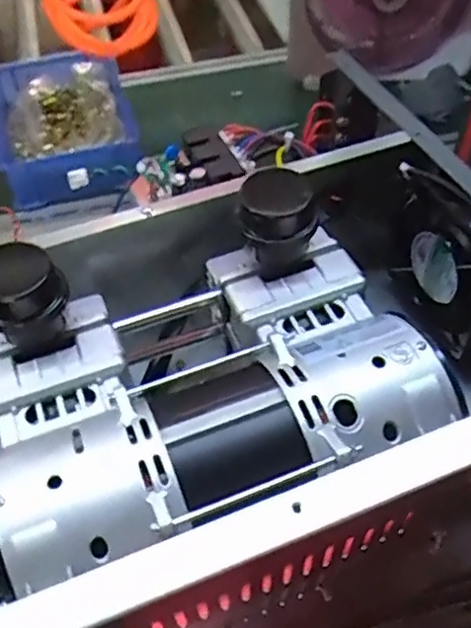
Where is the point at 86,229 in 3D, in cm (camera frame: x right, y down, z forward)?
(-11.8, -6.7, 48.7)

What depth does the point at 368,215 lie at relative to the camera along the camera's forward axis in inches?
22.90

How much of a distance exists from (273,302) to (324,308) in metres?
0.039

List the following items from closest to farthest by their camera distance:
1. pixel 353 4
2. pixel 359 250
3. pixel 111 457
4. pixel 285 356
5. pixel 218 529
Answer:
pixel 218 529, pixel 111 457, pixel 285 356, pixel 359 250, pixel 353 4

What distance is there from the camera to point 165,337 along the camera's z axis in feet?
1.741

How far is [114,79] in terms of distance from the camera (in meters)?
1.053

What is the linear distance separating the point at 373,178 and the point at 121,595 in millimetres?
400

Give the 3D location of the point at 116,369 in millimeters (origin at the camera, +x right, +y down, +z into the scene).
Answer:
(-82, 38, 418)

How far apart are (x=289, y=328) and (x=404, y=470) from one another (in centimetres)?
15.0

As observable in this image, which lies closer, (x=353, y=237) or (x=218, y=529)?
(x=218, y=529)

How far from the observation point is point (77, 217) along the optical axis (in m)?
0.990

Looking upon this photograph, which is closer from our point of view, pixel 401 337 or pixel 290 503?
pixel 290 503

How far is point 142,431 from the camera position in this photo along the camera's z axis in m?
0.372

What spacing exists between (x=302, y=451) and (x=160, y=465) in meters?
0.086

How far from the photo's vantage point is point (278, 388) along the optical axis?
0.387 metres

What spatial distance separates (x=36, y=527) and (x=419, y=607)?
16.38 inches

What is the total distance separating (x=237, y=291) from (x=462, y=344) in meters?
0.207

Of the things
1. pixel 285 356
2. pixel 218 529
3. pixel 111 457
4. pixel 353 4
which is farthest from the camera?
pixel 353 4

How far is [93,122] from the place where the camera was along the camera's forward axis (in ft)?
3.395

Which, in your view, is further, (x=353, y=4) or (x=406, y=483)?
(x=353, y=4)

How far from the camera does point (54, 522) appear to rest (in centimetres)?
33.9

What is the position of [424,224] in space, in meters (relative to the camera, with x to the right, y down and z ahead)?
(0.160, -0.076, 0.529)

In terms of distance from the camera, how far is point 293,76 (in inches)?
51.42
